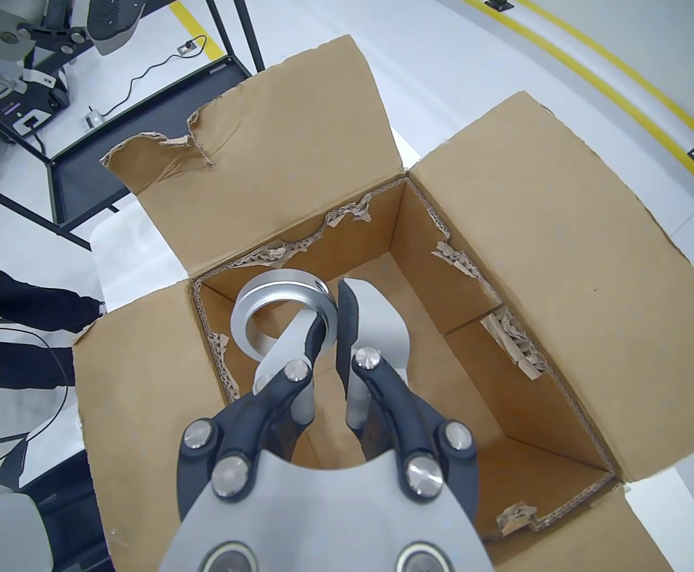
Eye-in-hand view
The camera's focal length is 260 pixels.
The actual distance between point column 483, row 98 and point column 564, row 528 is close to 1693 millimetres.
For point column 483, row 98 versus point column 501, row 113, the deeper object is point column 483, row 98.
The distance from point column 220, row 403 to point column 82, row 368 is 134 millimetres.
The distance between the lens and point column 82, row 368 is 218 millimetres.
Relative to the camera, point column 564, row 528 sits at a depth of 158 millimetres.
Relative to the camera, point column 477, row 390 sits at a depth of 330 millimetres.
